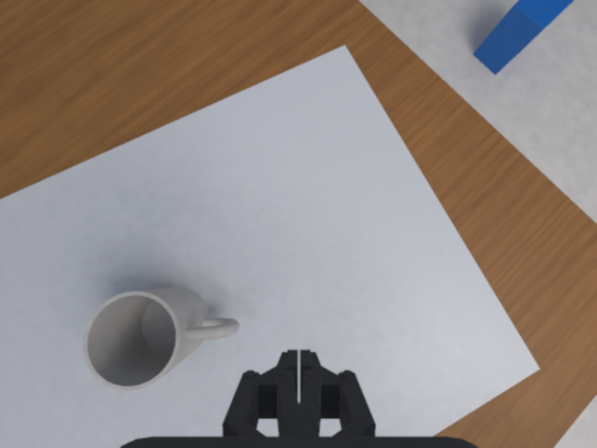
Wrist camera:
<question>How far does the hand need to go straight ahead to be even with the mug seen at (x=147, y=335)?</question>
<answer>14.0 cm.</answer>
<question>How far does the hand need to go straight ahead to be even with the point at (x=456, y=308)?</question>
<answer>16.2 cm.</answer>
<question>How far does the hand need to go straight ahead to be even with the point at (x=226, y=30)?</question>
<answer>25.5 cm.</answer>
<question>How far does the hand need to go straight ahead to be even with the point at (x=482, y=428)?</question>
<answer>12.9 cm.</answer>
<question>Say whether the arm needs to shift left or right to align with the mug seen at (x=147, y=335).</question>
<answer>Left.</answer>
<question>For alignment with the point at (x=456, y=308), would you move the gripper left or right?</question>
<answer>Right.</answer>
